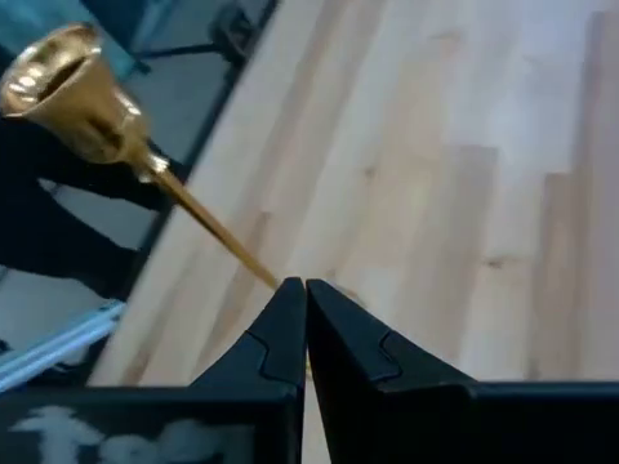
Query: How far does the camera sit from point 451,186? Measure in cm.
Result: 31.6
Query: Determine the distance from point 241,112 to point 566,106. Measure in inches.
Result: 11.3
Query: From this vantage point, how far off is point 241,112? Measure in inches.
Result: 17.3
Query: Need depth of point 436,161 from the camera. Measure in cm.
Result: 33.0
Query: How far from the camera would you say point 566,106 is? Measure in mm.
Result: 315
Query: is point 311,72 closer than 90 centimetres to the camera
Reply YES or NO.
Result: YES
